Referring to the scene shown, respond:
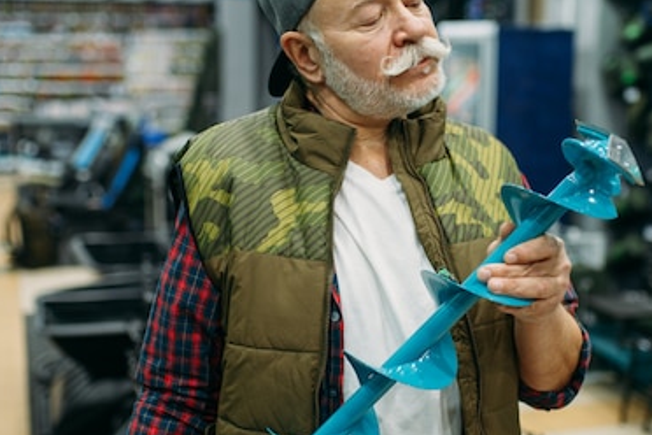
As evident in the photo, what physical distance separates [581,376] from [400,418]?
0.86ft

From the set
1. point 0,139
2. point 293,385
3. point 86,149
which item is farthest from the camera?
point 0,139

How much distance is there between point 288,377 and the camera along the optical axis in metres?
1.21

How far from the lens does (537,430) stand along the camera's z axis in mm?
4301

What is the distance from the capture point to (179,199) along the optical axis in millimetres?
1354

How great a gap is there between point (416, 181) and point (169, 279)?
374 mm

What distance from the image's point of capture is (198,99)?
11684 millimetres

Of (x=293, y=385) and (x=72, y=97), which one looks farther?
(x=72, y=97)

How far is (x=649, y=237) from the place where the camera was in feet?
18.7

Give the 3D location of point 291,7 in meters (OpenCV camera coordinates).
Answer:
(-0.05, -0.29, 1.29)

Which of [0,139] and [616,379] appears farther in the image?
[0,139]

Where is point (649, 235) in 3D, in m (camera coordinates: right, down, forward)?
(1.99, 0.11, 5.70)

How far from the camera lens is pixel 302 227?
4.15ft

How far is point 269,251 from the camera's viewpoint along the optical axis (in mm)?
1248

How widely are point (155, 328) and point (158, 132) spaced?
7985mm

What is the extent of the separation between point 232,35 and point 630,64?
30.6 ft

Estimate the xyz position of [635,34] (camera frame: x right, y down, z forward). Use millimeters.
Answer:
(1844, -1092, 5524)

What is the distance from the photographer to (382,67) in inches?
48.7

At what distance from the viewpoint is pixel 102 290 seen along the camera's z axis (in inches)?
178

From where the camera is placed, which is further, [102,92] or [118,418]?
[102,92]

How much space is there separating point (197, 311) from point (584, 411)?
3817 mm

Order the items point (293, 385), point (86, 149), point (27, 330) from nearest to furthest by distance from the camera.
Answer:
point (293, 385) → point (27, 330) → point (86, 149)

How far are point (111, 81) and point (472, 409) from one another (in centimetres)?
1541
